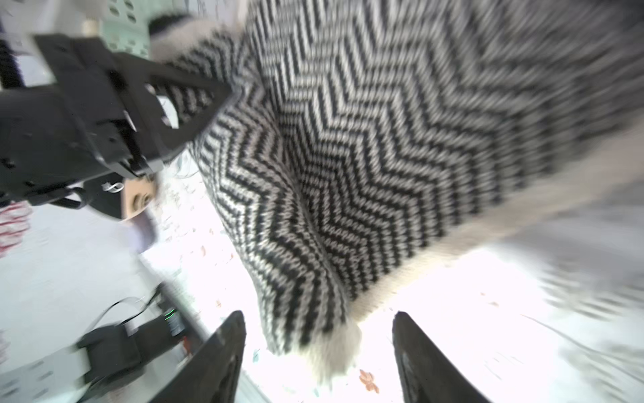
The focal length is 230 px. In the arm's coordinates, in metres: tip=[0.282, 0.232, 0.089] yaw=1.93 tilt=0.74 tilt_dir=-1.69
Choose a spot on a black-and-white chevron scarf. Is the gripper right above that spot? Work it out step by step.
Black-and-white chevron scarf: at (366, 139)
Spot straight below the gripper: (386, 268)
Error right in the picture ≈ -0.015 m
Error up in the picture ≈ 0.077 m
Picture right, in the arm's axes = (cos(yaw), sin(yaw)) = (cos(1.93), sin(1.93)) = (-0.352, 0.936)
Picture up, in the arm's axes = (-sin(yaw), cos(yaw)) = (-0.936, -0.352)
Move = error right × picture right + error up × picture up = -0.015 × (-0.352, 0.936) + 0.077 × (-0.936, -0.352) = (-0.067, -0.041) m
Target = tip + move = (0.282, 0.232) + (-0.067, -0.041) = (0.215, 0.191) m
Distance to move = √((-0.067)² + (-0.041)²) = 0.079 m
Lined up (within 0.02 m)? 0.079 ≥ 0.02, so no
